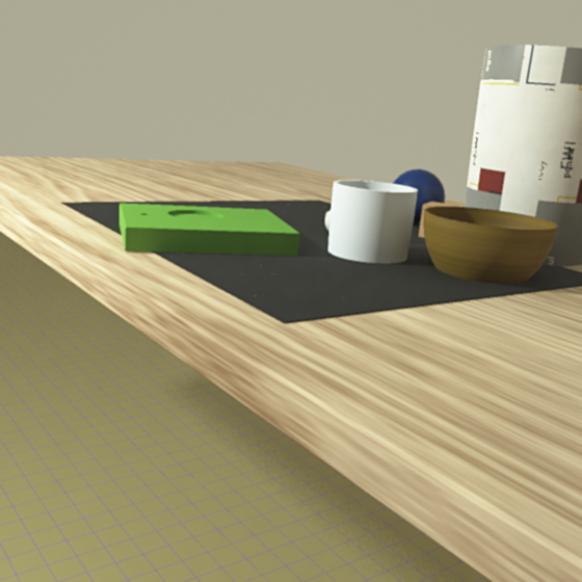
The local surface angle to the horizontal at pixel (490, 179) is 89°.
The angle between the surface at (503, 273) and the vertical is 30°.
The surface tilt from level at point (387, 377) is 0°.
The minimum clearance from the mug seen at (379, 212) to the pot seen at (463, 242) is 0.010 metres.
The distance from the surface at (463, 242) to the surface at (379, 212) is 0.079 metres.
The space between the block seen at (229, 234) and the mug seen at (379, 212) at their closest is 0.035 metres.
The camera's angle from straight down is 75°.
